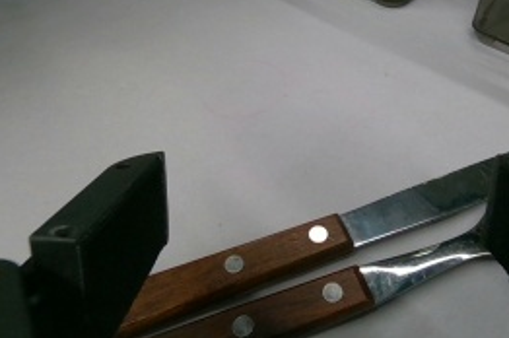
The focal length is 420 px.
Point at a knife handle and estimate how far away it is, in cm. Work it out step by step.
Location: (181, 290)
Edges: (218, 253), (234, 295)
Span in the image = sqrt((234 - 218)^2 + (295 - 253)^2) = 45 px
Actual span ≈ 1.3 cm
Depth = focal length * actual span / span in the image = 420 * 1.3 / 45 = 12.1 cm
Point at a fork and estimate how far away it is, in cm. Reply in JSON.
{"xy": [241, 333], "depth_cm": 11.5}
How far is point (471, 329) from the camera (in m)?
0.118
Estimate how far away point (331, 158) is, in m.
0.162
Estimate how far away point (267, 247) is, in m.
0.130
